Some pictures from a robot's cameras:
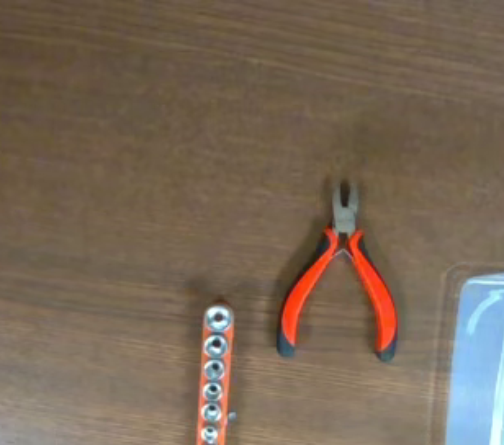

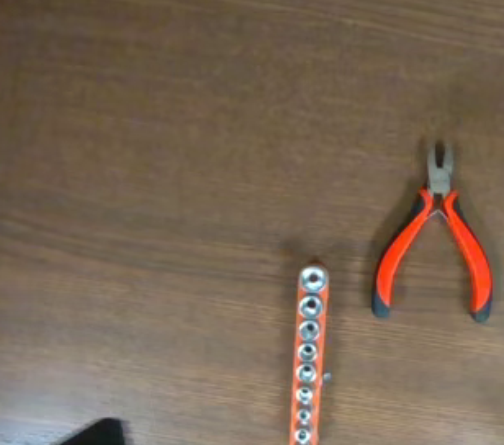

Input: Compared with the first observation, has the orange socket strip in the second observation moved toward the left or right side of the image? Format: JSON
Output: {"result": "right"}
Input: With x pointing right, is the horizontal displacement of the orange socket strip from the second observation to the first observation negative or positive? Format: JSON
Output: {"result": "negative"}
